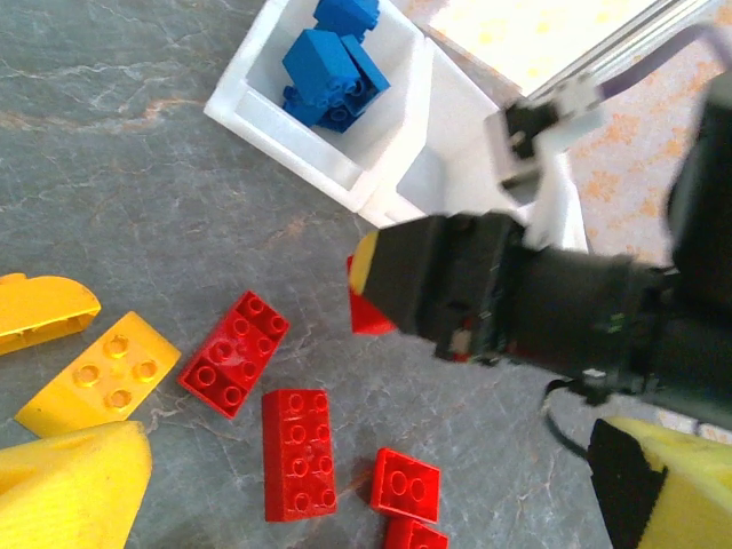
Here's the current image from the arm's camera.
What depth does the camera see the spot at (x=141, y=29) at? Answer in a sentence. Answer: It's about 11.6 in away.
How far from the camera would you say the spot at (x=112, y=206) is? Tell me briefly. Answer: Maybe 9.3 in.
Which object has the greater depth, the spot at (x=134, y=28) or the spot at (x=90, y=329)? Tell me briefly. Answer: The spot at (x=134, y=28), by depth.
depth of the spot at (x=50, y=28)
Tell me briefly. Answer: 10.0 in, roughly.
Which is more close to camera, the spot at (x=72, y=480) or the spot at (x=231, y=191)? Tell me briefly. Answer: the spot at (x=72, y=480)
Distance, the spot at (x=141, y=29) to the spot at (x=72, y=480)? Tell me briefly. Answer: Best guess: 12.2 in.
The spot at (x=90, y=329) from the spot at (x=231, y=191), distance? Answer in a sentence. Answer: My estimate is 4.8 in.
